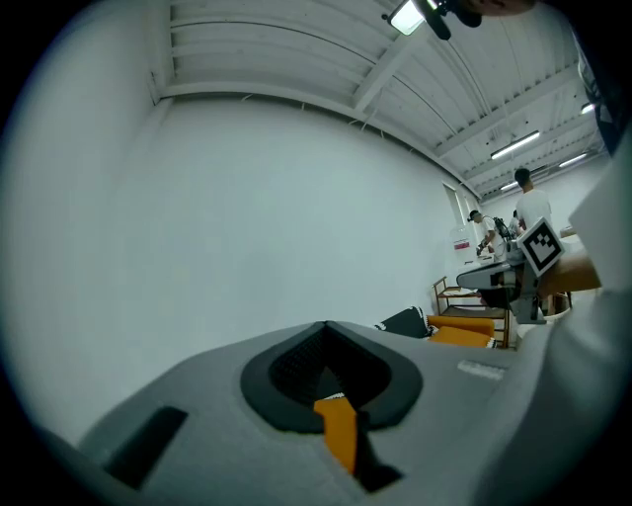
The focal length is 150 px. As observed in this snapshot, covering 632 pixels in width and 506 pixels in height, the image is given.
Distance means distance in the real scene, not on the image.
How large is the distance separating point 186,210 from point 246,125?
82.7 cm

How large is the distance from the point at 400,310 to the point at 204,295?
1.376m

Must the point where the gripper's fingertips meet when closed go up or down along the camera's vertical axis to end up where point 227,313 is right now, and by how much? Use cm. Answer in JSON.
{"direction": "down", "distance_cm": 27.2}

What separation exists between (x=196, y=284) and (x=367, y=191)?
1404mm

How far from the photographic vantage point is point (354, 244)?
1051mm

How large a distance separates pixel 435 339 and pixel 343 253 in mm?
886

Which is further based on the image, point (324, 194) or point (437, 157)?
point (437, 157)

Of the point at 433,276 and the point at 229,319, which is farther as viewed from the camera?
the point at 433,276

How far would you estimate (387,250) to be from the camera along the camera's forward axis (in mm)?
1176

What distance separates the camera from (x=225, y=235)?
0.735m

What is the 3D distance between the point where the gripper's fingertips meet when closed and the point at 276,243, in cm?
77.9

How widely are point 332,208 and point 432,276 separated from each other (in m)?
1.333

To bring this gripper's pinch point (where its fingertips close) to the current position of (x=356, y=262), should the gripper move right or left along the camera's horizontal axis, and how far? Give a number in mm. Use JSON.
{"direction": "right", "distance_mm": 258}

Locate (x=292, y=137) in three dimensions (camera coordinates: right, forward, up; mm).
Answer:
(-217, 1046, 926)

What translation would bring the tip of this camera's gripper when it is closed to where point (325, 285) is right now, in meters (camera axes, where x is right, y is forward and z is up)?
(0.030, 0.794, -0.161)

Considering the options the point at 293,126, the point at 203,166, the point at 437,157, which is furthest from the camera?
the point at 437,157

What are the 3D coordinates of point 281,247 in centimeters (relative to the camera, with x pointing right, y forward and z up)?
(-21.6, 84.9, 1.7)

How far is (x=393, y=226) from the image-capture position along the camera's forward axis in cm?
127.0

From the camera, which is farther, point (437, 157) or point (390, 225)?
point (437, 157)

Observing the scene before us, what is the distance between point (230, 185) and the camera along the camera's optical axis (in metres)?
0.793

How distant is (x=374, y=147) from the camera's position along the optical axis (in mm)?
1466

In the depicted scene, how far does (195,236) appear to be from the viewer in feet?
2.187

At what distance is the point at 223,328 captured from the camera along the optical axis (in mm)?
636

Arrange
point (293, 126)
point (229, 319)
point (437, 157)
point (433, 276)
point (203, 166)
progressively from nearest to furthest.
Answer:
point (229, 319), point (203, 166), point (293, 126), point (433, 276), point (437, 157)

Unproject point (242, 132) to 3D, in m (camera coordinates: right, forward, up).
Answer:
(-0.582, 0.884, 0.893)

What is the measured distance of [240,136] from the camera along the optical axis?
871mm

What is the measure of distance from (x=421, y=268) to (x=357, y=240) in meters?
0.830
